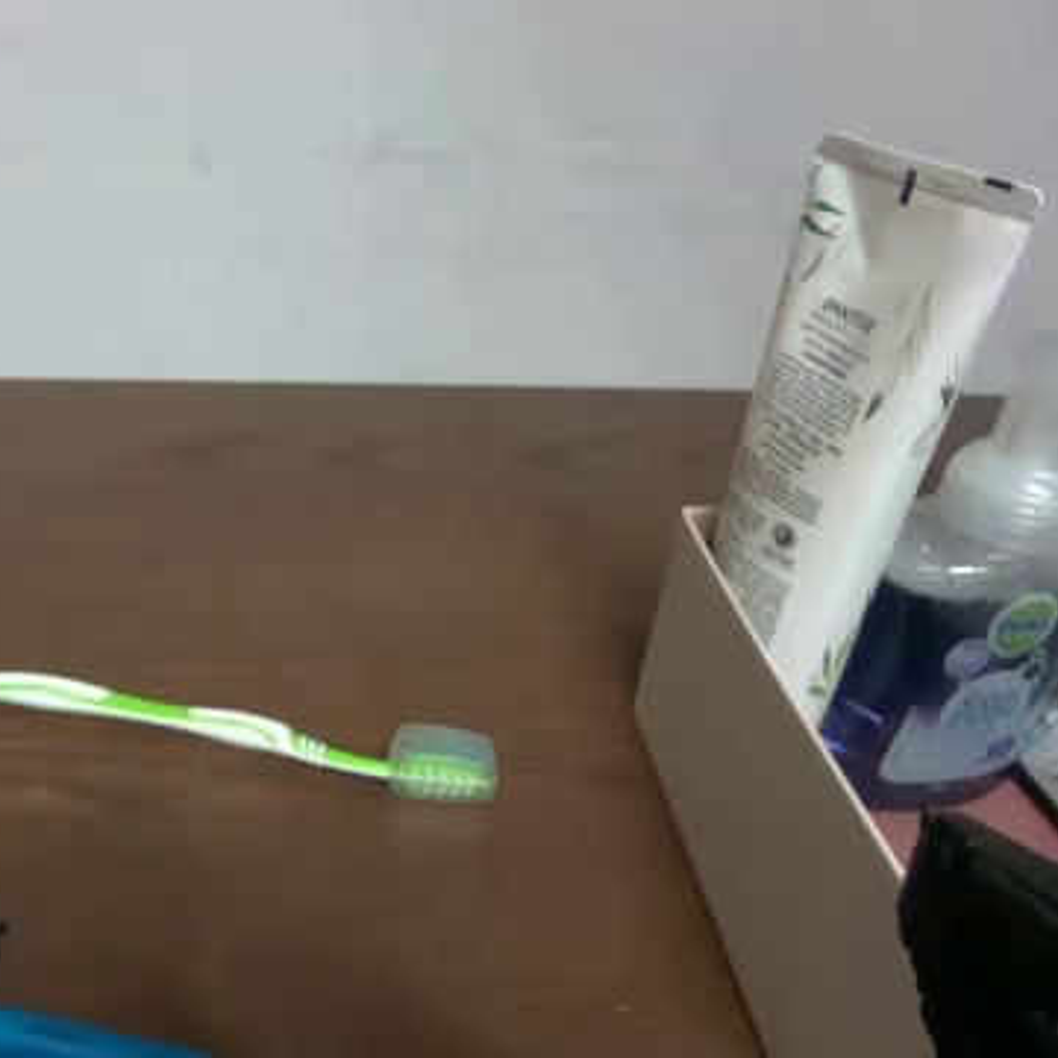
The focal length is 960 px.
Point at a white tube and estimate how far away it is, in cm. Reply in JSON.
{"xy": [915, 224], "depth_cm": 23.6}
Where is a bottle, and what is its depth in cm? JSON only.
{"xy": [1000, 571], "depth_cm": 28.2}
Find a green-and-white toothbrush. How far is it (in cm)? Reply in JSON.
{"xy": [439, 768], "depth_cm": 31.9}
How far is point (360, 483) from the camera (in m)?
0.510
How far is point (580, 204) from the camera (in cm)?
57.4
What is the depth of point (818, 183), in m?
0.265
